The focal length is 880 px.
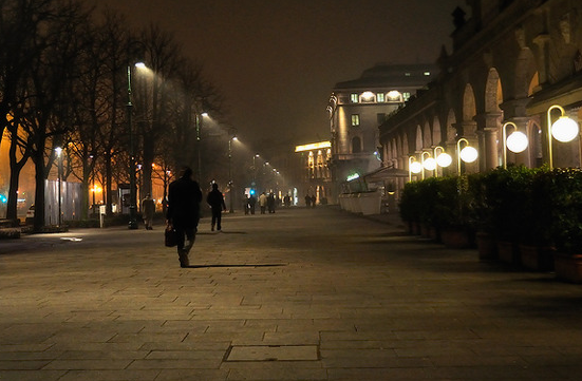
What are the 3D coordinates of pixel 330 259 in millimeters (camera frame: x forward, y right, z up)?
(19298, 831, -1472)

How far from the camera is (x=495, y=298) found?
11.5 metres

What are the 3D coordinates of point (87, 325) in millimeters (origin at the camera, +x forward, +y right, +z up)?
(9565, -2213, -1467)

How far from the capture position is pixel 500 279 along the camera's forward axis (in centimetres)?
1398

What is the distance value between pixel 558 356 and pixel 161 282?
820 centimetres

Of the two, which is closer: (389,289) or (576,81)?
(389,289)

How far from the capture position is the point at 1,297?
506 inches

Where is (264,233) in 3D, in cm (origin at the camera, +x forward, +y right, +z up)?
(3308, -100, -160)

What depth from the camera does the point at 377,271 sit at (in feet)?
51.7

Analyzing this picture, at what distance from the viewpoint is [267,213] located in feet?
237

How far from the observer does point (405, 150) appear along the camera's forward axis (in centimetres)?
6354

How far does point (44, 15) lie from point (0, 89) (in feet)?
11.2

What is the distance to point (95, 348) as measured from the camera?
8.07m

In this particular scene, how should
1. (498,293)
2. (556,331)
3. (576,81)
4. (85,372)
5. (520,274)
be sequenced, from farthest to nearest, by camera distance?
(576,81) > (520,274) > (498,293) > (556,331) > (85,372)

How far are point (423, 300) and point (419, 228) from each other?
16.7 meters

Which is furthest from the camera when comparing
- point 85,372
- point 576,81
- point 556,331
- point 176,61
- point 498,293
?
point 176,61

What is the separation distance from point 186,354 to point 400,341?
6.58 feet

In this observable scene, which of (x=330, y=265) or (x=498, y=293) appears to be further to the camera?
(x=330, y=265)

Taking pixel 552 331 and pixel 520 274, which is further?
pixel 520 274

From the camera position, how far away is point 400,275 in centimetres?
1483

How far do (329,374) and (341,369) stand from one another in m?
0.19

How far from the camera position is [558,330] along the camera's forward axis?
8721mm

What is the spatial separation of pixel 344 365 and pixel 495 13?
28.3 meters
